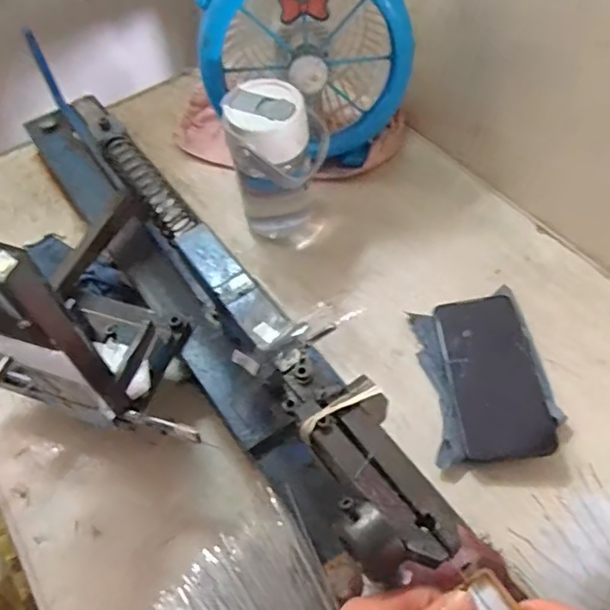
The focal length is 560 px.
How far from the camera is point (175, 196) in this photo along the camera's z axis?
1.549ft

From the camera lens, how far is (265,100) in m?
0.543

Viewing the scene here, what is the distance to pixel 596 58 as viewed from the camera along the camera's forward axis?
1.623 ft

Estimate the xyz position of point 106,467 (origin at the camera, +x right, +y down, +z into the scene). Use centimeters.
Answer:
(-18.0, 14.8, 50.8)

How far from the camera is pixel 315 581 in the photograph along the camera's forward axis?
413 mm

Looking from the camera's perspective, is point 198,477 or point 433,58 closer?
point 198,477

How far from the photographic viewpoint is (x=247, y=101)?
0.544 metres

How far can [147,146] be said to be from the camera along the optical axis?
2.510ft

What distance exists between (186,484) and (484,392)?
278 millimetres

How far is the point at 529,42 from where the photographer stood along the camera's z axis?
1.786 ft

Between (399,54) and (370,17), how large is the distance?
11.2 cm

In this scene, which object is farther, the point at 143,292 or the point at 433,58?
the point at 433,58

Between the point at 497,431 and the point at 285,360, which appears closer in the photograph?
the point at 285,360

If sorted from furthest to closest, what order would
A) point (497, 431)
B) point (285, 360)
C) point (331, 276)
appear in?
1. point (331, 276)
2. point (497, 431)
3. point (285, 360)

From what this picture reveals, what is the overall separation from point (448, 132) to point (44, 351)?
0.532 metres

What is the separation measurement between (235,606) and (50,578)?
0.160 metres

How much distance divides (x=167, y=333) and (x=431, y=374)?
0.816 feet

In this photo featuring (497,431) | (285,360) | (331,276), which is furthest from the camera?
(331,276)

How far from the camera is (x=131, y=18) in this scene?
3.731 feet

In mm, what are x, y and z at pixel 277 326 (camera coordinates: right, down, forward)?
(-19, 14, 385)

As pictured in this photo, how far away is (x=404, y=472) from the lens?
45.5 centimetres

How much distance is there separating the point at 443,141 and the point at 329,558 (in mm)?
502

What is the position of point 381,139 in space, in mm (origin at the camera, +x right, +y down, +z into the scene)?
(94, -205, 696)
